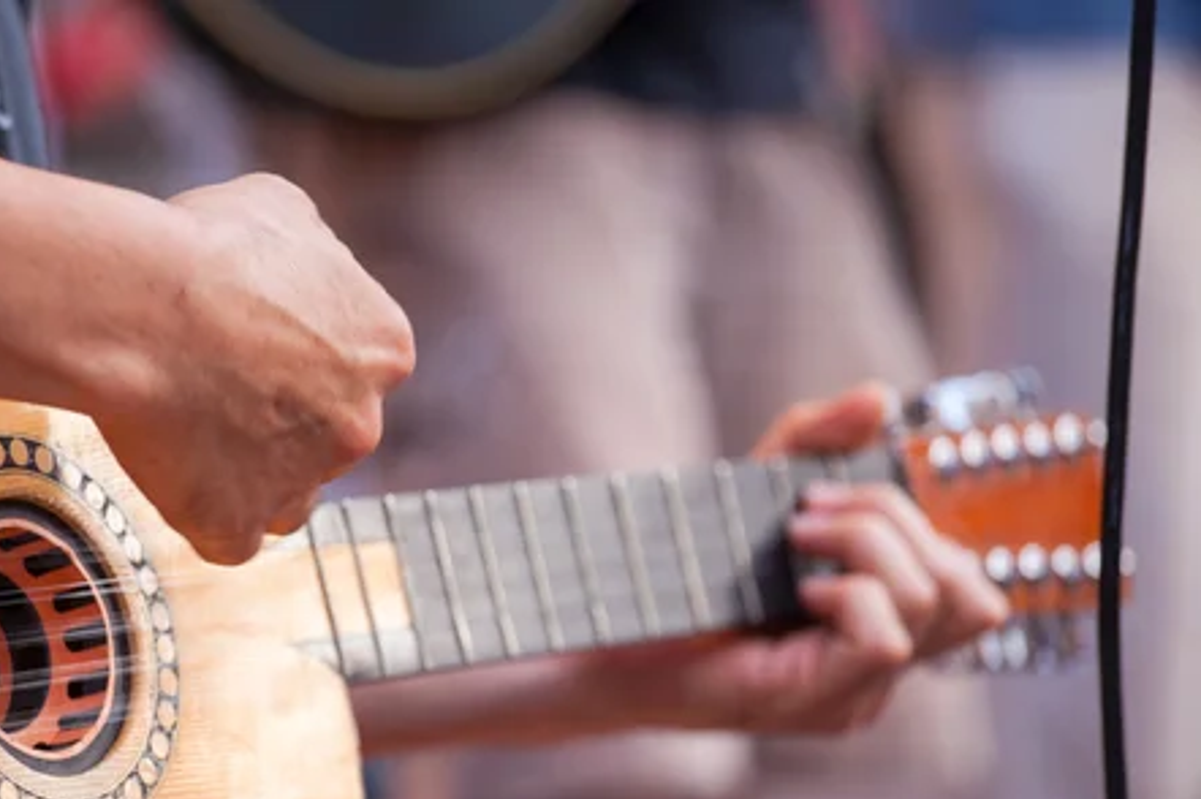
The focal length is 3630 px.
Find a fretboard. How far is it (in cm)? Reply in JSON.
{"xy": [569, 563], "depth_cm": 124.5}
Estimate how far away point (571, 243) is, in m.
1.807
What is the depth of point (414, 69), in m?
1.717
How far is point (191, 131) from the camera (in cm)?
168.2
